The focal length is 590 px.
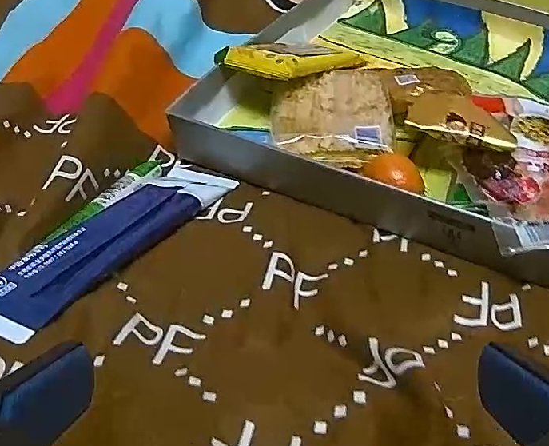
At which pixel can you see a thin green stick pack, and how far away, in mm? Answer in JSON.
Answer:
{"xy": [112, 195], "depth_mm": 312}

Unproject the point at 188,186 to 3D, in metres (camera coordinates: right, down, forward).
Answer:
(-0.047, -0.020, 0.326)

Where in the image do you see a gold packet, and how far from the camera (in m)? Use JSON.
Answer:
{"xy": [455, 123], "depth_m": 0.314}

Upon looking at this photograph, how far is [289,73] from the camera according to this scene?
0.358 meters

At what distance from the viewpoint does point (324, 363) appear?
225mm

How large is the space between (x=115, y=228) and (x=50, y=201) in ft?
0.152

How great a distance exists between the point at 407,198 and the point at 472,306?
0.204 ft

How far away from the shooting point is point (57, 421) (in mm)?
105

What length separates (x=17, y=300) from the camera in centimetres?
22.4

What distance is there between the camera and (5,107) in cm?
34.3

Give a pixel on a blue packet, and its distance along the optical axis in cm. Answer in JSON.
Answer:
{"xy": [88, 255], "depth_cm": 25.7}

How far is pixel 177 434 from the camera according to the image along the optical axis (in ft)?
0.606

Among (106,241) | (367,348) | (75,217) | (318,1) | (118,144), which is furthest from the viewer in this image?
(318,1)

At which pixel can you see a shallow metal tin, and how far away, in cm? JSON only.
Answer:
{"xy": [320, 185], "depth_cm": 31.4}

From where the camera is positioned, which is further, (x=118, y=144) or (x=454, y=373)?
(x=118, y=144)

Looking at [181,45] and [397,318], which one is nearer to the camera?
[397,318]

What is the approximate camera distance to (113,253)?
0.261 m

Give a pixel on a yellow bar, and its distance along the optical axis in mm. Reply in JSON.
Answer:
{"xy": [292, 59], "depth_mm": 364}

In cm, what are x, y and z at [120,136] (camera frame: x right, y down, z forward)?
(-9.4, -5.2, 35.1)

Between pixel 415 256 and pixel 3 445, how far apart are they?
24.2 cm

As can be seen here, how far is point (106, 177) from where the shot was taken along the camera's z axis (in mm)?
333

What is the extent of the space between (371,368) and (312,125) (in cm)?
17.1
